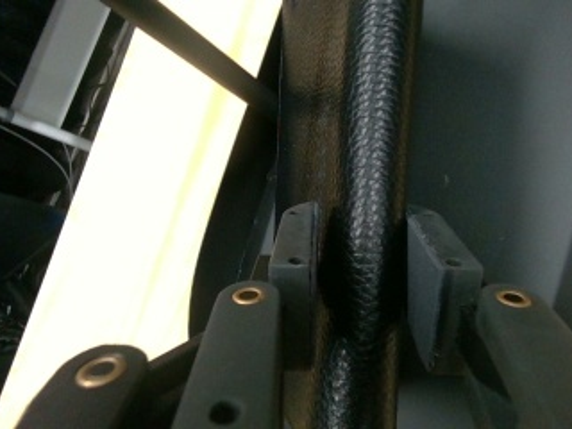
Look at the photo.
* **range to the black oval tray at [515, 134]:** 144 mm
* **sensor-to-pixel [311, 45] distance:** 138 mm
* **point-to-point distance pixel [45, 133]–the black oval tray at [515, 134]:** 1330 mm
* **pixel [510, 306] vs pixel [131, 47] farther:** Pixel [131, 47]
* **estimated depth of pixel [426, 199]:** 162 mm
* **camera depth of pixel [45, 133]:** 1192 mm
